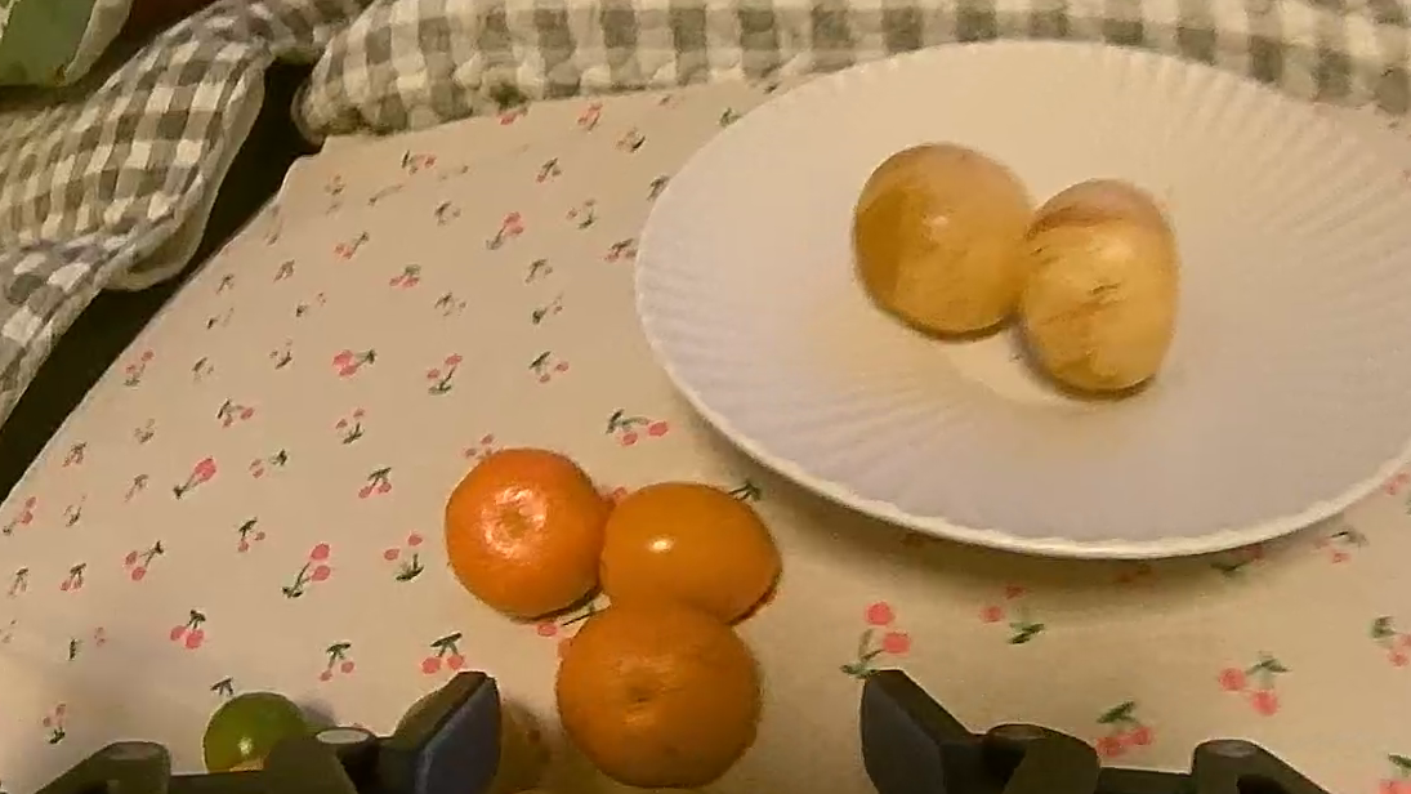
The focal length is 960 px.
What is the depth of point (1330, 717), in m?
0.16
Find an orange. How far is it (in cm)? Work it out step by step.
Location: (659, 695)
Opposite edges: (557, 695), (759, 695)
Size in pixels = 759 - 557 = 202 px
True size ≈ 3.8 cm
Depth = focal length * true size / size in pixels = 960 * 3.8 / 202 = 18.1 cm
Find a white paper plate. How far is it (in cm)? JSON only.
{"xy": [1311, 369], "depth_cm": 18.6}
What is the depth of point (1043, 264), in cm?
19.9
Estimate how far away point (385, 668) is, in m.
0.22
